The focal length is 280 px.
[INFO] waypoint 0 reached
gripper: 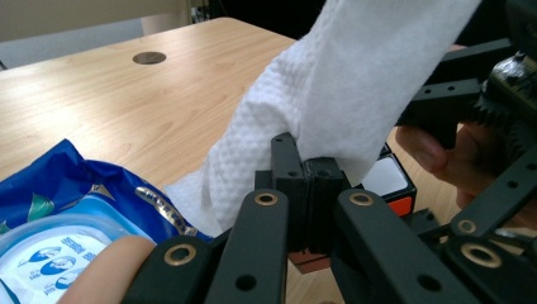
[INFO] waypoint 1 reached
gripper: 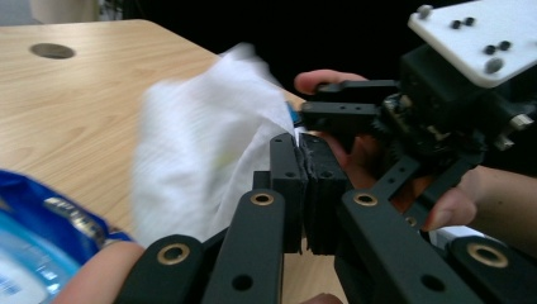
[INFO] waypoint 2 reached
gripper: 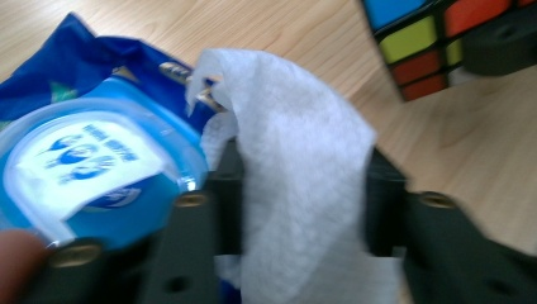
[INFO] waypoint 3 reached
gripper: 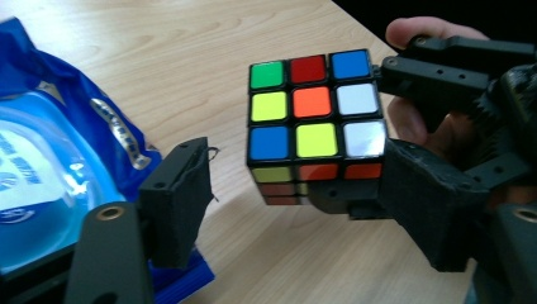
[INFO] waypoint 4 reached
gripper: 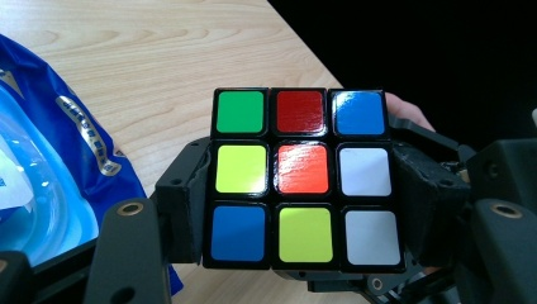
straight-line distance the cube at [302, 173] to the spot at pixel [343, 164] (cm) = 1.4
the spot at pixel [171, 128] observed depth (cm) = 23.2
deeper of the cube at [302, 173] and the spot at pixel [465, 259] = cube at [302, 173]
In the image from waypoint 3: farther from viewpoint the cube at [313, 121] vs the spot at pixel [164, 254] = cube at [313, 121]
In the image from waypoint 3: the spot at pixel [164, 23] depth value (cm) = 28.7
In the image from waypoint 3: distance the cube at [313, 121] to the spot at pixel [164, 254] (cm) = 7.3
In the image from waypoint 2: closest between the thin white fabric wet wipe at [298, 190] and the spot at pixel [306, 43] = thin white fabric wet wipe at [298, 190]
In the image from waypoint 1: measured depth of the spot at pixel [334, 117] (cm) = 18.3
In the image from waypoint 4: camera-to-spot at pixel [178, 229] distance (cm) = 7.3
